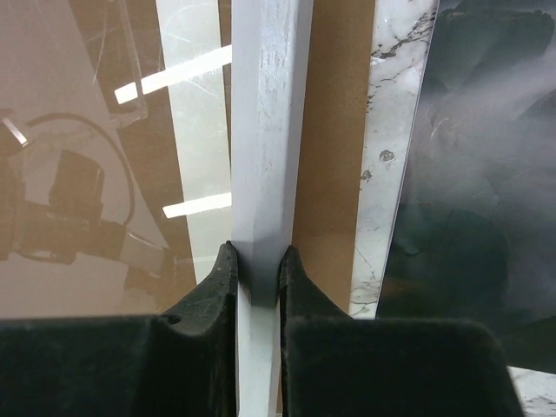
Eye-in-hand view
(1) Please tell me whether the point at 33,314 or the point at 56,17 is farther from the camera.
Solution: The point at 33,314
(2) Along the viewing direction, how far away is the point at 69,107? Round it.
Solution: About 16 centimetres
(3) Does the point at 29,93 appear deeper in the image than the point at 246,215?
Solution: Yep
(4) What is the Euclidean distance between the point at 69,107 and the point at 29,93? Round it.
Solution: About 2 centimetres
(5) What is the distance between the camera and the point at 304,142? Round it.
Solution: About 14 centimetres
